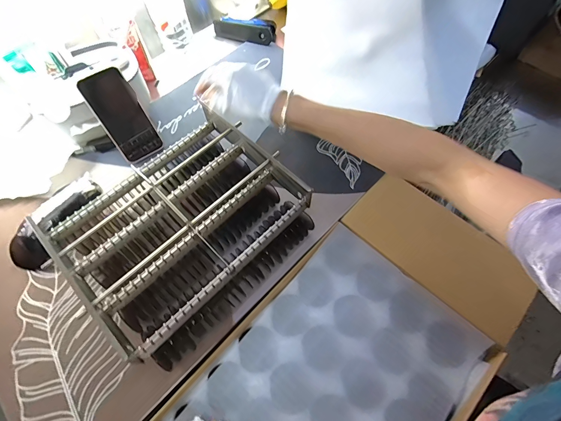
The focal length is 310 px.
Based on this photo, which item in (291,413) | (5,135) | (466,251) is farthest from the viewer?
(5,135)

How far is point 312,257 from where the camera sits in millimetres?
533

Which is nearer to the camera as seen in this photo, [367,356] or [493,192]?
[493,192]

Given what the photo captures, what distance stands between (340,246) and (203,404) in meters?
0.32

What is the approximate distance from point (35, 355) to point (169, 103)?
507 millimetres

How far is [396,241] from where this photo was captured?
22.95 inches

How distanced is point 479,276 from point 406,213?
0.16 metres

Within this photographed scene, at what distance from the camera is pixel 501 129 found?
80.2 centimetres

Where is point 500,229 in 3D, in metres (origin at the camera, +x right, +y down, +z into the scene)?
(0.210, 0.018, 0.294)

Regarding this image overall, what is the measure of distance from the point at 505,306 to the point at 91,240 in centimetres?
66.7

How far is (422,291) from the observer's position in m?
0.49

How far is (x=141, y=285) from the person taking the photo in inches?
16.56

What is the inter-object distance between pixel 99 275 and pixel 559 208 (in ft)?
1.73

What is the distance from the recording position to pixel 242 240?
484mm

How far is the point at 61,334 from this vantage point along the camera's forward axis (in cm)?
45.4

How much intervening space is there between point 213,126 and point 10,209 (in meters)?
0.40

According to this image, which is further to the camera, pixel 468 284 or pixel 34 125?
pixel 34 125

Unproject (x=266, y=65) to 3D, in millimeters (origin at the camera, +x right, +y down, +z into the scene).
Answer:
(-34, -351, 745)

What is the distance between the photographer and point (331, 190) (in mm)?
585

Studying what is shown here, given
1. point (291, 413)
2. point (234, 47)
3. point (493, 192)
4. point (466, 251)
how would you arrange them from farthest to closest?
point (234, 47) > point (466, 251) > point (291, 413) > point (493, 192)

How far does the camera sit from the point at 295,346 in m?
0.48

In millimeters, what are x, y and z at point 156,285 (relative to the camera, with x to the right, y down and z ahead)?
(-188, 115, 469)

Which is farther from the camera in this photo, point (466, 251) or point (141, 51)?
point (141, 51)
